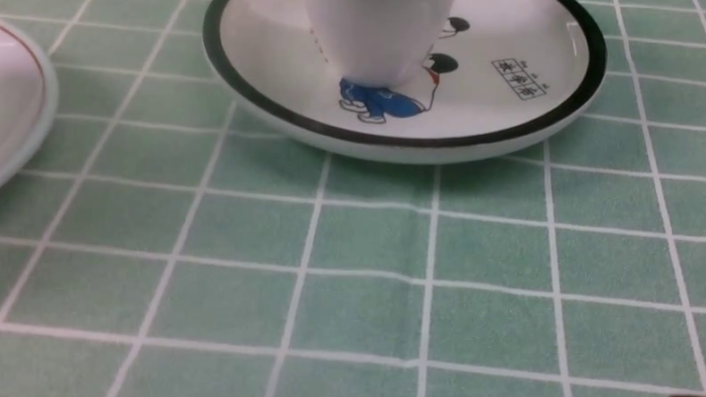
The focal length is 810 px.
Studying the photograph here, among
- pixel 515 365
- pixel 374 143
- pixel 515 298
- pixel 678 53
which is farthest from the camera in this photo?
pixel 678 53

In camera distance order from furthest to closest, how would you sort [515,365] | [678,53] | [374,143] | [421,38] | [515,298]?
[678,53]
[421,38]
[374,143]
[515,298]
[515,365]

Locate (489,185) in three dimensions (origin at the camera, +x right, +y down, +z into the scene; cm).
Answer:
(5.7, -0.6, 34.1)

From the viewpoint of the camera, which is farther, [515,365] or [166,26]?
[166,26]

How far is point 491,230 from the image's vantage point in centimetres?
32.0

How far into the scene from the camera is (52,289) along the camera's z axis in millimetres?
296

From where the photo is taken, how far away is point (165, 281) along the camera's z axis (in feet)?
0.981

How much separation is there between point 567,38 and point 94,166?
0.227m

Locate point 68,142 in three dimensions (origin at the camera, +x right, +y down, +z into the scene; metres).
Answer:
(-0.119, -0.023, 0.359)

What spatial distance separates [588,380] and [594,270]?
54 millimetres

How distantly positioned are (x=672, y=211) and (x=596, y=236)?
39 mm

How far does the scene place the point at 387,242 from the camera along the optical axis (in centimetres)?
31.4

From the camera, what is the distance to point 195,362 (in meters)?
0.271

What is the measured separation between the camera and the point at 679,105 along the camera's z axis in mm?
389

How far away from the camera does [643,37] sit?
436mm

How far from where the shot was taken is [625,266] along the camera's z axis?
1.002 feet

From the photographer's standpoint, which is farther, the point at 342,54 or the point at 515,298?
the point at 342,54

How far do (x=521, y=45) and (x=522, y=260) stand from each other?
0.145 metres

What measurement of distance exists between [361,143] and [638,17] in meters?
0.216

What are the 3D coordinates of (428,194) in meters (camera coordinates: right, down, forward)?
(0.031, -0.002, 0.336)

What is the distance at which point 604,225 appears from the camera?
12.70 inches

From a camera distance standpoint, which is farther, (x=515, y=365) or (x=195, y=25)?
(x=195, y=25)

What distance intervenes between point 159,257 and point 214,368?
58 mm
